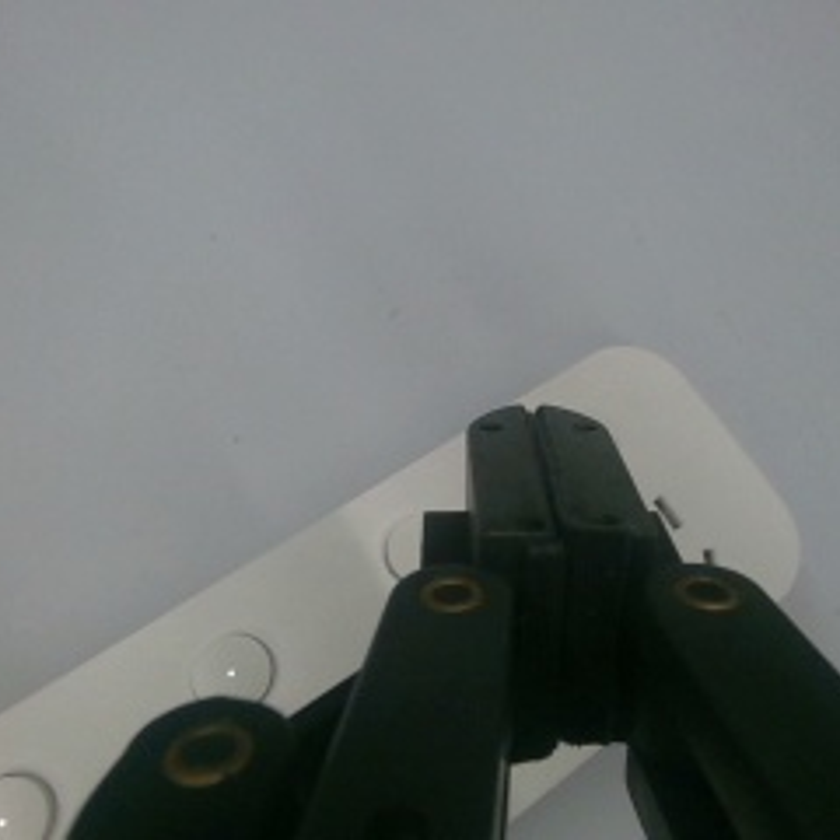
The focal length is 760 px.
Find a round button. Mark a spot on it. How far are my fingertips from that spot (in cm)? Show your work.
Where the fingertips would meet: at (507, 463), depth ≈ 11.2 cm
Round button: at (229, 673), depth ≈ 14.3 cm
Ahead = object depth - fingertip depth = 14.3 - 11.2 = 3.1 cm
Right of the fingertips ≈ -5.0 cm
Down from the fingertips ≈ 4.1 cm
Distance = √(ahead² + right² + down²) = √(3.1² + (-5.0)² + 4.1²) = 7.2 cm
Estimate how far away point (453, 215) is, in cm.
22.6
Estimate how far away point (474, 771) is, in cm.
5.1
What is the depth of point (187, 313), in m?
0.20
